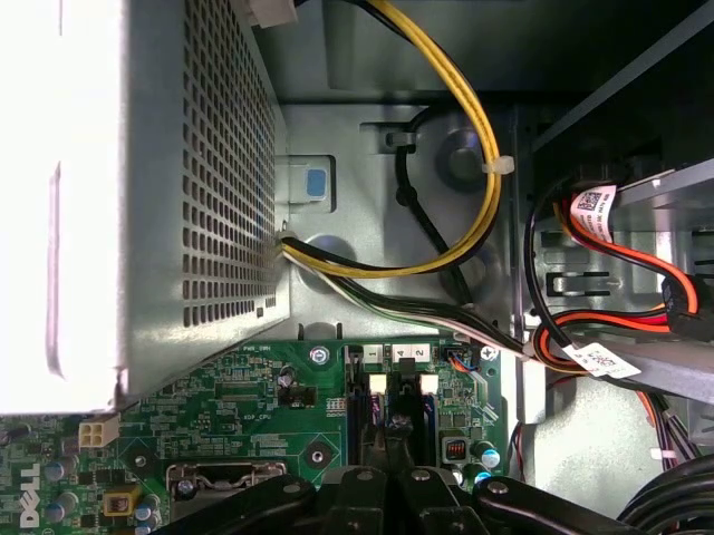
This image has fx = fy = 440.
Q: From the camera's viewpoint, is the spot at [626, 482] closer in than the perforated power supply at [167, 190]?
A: no
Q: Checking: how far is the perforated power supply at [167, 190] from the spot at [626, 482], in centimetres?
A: 24.2
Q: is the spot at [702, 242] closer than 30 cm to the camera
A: yes
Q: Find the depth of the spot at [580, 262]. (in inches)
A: 7.9
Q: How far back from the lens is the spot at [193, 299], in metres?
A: 0.073
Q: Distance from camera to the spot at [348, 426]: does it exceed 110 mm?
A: yes
